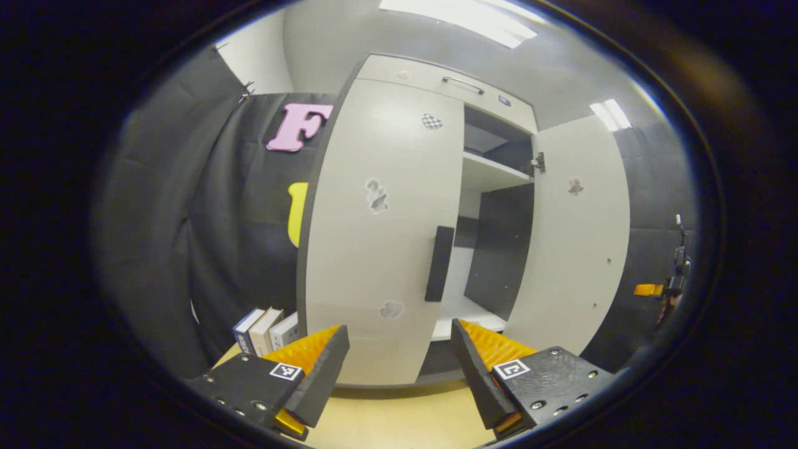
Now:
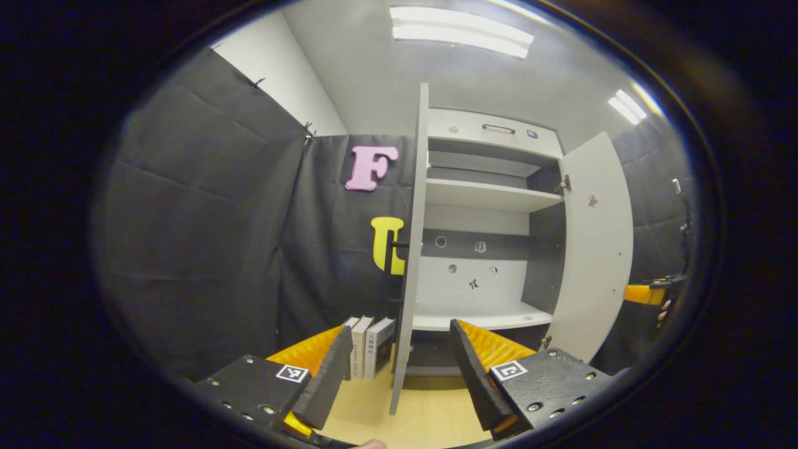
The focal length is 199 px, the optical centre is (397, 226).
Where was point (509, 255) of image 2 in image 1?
[455, 241]
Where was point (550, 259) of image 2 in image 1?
[505, 251]
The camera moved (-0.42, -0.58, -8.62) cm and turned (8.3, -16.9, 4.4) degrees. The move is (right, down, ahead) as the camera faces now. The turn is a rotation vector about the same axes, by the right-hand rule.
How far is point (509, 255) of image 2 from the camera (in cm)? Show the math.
Match in image 1: (455, 241)
Lens distortion: too large to triangulate
Depth by eye ≈ 66.8 cm
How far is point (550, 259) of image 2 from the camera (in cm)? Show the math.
Match in image 1: (505, 251)
Lens distortion: too large to triangulate
Depth by eye ≈ 47.5 cm
